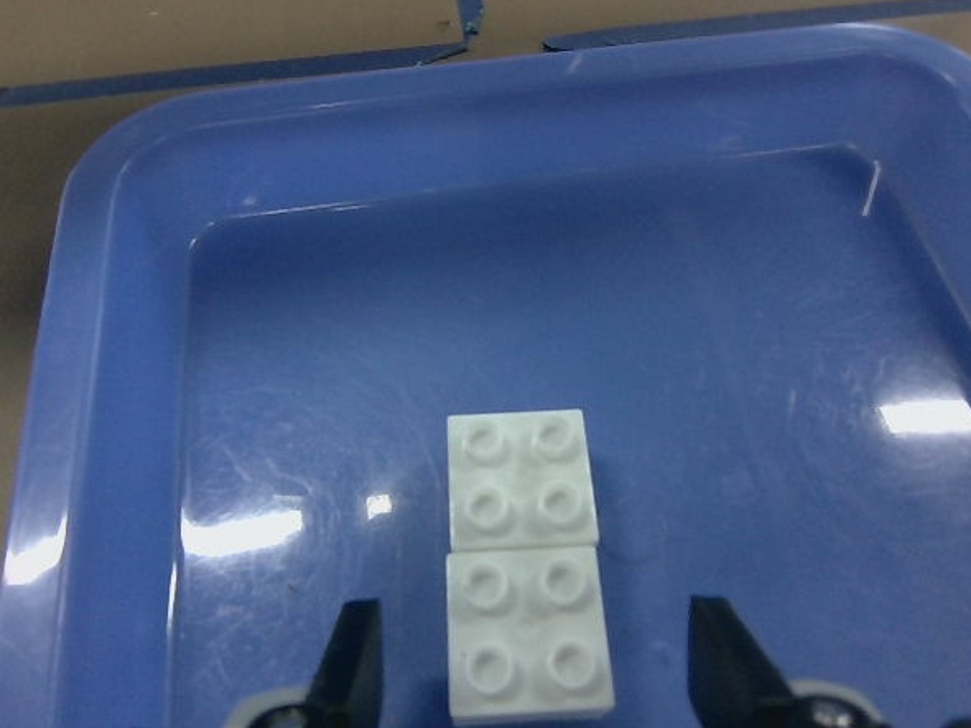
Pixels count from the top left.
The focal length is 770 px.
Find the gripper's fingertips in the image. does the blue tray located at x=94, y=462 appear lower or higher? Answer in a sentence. The blue tray located at x=94, y=462 is higher in the image.
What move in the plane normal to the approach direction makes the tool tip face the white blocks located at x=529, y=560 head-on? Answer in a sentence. To point right at the white blocks located at x=529, y=560, I need to shift 0.0in left and 0.6in up.
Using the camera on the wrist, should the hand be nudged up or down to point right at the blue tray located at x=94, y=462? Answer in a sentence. As shown by the wrist cam, the gripper reaches the blue tray located at x=94, y=462 in aim by moving up.
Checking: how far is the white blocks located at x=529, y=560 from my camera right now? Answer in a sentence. The white blocks located at x=529, y=560 sit 6.4in from the camera.
